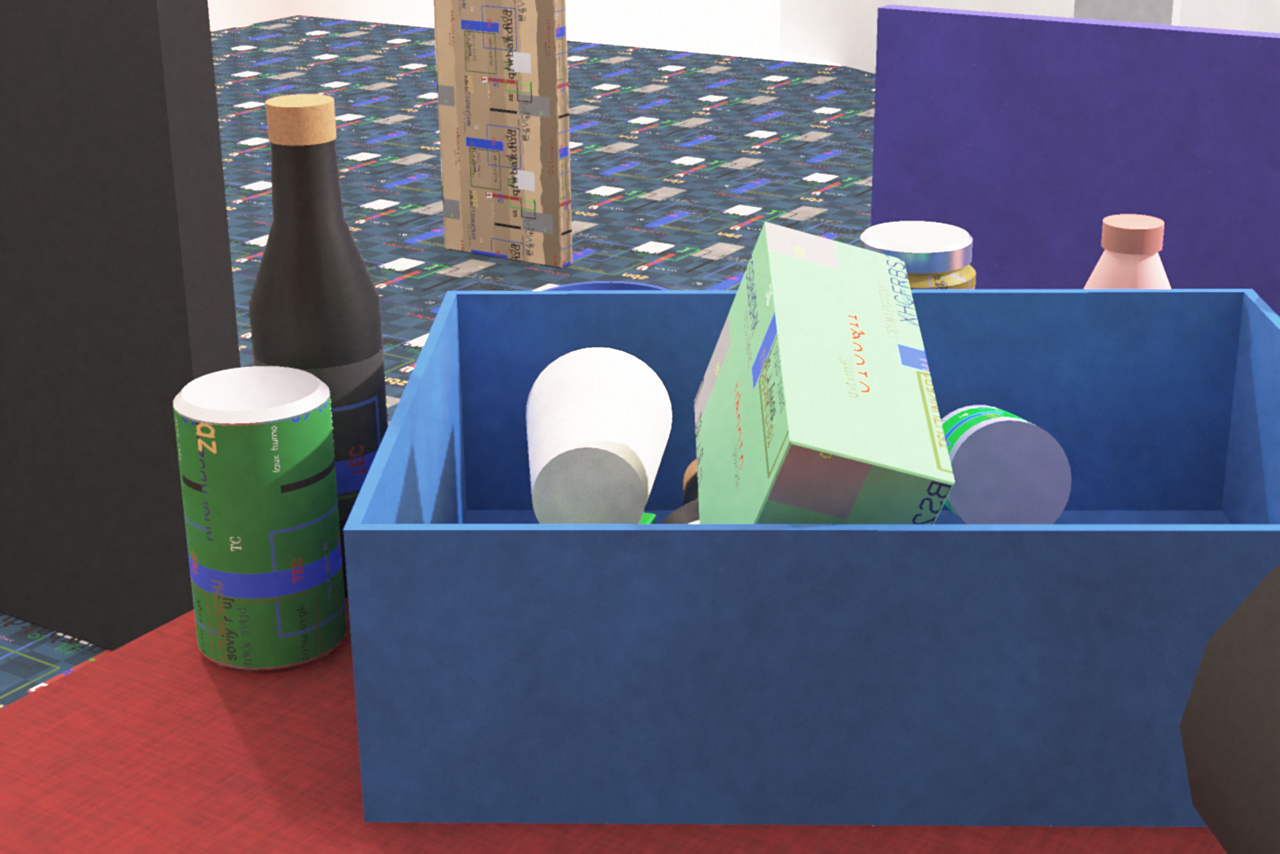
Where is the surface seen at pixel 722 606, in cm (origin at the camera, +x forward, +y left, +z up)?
(68.4, -3.0, -6.4)

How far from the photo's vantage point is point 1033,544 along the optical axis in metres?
0.67

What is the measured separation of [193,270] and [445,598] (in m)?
1.37

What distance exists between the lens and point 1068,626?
68.3cm

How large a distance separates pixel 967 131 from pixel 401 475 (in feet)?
2.45

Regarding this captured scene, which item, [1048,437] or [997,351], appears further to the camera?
[997,351]

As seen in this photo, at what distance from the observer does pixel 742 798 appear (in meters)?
0.71

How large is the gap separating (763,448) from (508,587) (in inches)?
4.23

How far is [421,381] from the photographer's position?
2.732 ft

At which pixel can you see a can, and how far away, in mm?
(261, 517), 805 mm

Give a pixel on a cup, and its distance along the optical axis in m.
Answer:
(595, 437), 0.851 m

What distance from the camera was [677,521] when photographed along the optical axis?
0.84 m

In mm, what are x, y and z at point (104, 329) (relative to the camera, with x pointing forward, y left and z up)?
(2058, 577, 105)

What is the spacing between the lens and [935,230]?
1.00 meters

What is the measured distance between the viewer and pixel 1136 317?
94.8 cm

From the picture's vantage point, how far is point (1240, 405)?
94.8cm

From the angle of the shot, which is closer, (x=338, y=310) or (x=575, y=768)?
(x=575, y=768)

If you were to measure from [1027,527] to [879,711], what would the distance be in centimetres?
8.8
